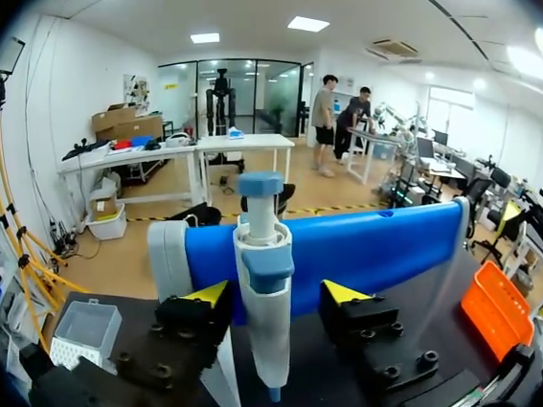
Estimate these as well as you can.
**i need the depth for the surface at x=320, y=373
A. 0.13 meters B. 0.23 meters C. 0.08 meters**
B

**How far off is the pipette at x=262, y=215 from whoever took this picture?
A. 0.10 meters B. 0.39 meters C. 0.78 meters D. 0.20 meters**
A

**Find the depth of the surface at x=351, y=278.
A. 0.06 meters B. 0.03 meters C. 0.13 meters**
C

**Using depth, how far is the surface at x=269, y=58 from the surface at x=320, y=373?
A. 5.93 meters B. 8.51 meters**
A

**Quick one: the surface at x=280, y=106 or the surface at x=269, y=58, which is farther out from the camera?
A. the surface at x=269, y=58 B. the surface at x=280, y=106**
B

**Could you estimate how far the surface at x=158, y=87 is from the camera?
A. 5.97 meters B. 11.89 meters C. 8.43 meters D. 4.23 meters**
D

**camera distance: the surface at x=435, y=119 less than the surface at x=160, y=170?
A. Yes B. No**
B

